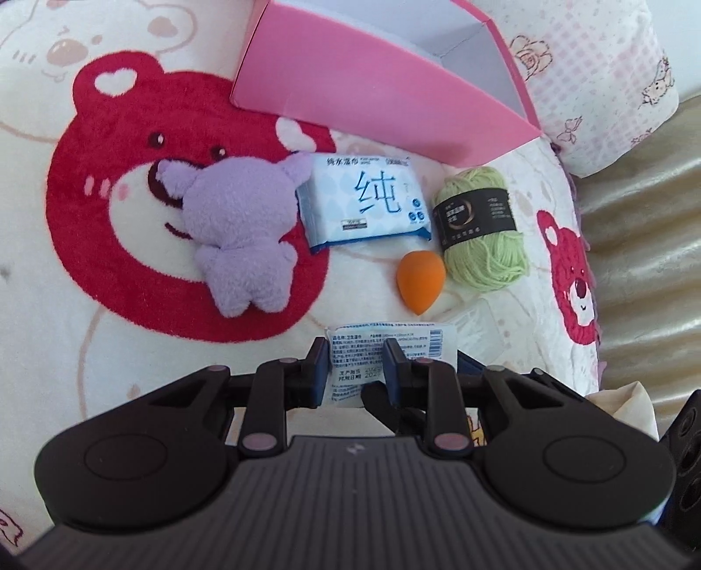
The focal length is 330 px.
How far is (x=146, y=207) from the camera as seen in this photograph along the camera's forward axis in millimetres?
183

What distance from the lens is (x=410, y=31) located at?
0.353 metres

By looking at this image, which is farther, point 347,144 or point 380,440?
point 347,144

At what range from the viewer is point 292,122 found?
26.1 centimetres

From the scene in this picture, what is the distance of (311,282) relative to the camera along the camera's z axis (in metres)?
0.239

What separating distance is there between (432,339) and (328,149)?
190 millimetres

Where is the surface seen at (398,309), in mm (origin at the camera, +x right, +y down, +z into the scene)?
(38, 33, 272)

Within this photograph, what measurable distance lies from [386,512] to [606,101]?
71.5cm

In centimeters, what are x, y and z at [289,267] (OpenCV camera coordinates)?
(-4.0, -0.2, 20.7)

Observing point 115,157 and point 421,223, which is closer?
point 115,157

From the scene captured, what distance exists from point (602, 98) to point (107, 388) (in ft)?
2.579

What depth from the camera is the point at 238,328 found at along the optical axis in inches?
7.84

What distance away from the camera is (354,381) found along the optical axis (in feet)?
0.497

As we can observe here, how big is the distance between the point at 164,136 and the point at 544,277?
471 millimetres

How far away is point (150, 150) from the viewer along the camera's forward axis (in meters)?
0.190

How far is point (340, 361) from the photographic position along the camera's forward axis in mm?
150

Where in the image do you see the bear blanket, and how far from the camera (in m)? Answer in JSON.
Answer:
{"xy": [88, 272], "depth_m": 0.153}

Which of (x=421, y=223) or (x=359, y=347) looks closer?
(x=359, y=347)
